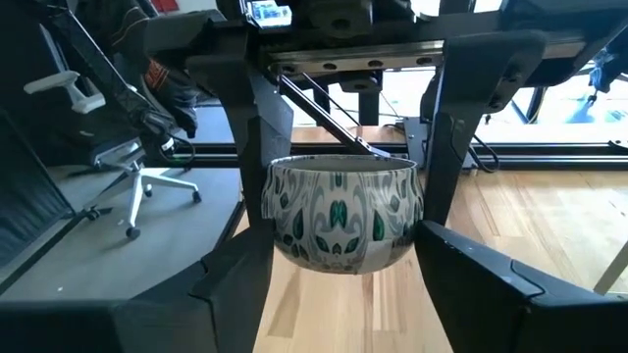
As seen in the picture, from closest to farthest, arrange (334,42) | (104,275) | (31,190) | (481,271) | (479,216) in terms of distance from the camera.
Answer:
(481,271), (334,42), (479,216), (104,275), (31,190)

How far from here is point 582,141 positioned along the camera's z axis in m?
0.64

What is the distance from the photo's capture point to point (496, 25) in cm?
11.1

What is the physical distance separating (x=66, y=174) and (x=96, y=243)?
101.1 cm

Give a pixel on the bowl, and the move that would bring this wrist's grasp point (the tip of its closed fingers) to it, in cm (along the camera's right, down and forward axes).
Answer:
[342, 216], offset (-0.4, -0.7, -1.5)

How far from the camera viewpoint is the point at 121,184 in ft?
7.28

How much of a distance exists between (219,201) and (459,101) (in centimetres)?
203.1

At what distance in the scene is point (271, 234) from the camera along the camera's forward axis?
3.84 inches

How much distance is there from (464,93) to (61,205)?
8.214 feet

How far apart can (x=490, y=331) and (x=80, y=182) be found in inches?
112.46

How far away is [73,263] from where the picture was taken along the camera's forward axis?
1674 millimetres

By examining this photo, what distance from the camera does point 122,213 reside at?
1988 mm

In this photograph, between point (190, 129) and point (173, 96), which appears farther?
point (190, 129)

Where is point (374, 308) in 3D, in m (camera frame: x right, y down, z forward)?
(0.068, 0.167, 0.401)

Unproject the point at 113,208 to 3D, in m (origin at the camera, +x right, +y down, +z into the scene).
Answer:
(-1.337, 0.204, 2.034)

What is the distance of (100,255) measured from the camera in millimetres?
1704

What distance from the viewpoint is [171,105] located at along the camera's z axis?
1.67 m

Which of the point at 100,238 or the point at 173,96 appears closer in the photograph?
the point at 173,96
